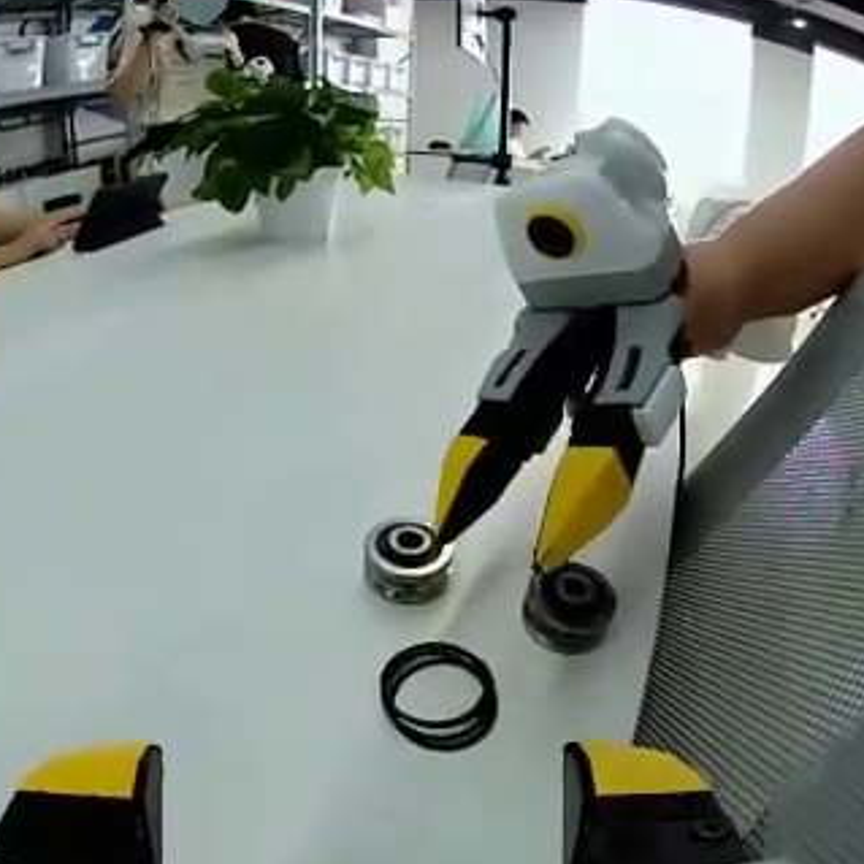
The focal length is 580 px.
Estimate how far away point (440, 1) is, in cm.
365.6
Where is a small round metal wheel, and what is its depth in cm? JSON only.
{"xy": [410, 562], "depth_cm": 26.0}
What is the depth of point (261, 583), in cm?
27.3
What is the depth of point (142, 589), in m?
0.266
